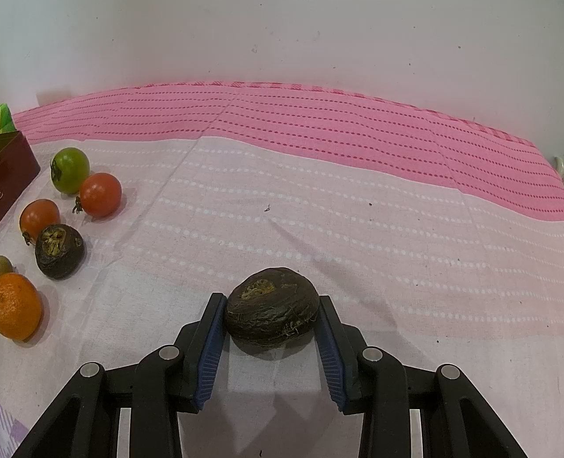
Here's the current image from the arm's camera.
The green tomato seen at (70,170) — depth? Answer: 158 mm
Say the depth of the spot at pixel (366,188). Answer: 192 mm
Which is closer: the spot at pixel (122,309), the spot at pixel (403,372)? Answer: The spot at pixel (403,372)
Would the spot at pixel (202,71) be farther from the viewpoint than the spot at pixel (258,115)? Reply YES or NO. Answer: YES
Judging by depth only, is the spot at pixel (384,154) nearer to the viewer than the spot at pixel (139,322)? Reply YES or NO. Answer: NO
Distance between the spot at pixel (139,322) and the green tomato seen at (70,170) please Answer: 136 mm
